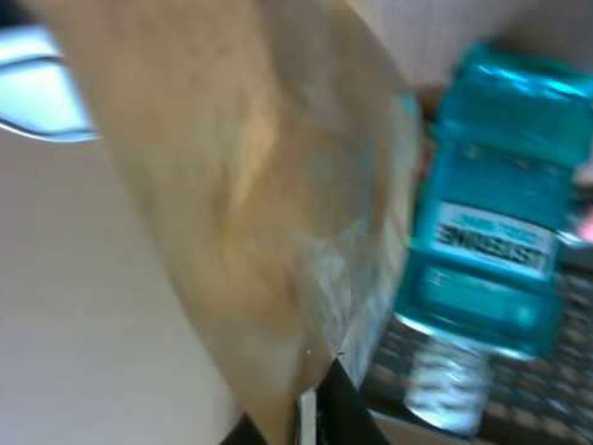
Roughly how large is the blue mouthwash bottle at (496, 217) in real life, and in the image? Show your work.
Physical size ≈ 13.4 cm
Edges: (470, 343), (531, 57)
Apparent size = sqrt((531 - 470)^2 + (343 - 57)^2) = 292 px
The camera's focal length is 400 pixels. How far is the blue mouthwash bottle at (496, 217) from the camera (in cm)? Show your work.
Depth = focal length * physical size / apparent size = 400 * 13.4 / 292 = 18.4 cm
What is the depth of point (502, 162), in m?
0.190
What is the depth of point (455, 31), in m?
0.178
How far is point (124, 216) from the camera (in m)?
0.458
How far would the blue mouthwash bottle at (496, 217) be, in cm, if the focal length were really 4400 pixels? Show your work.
Depth = focal length * physical size / apparent size = 4400 * 13.4 / 292 = 201.9 cm
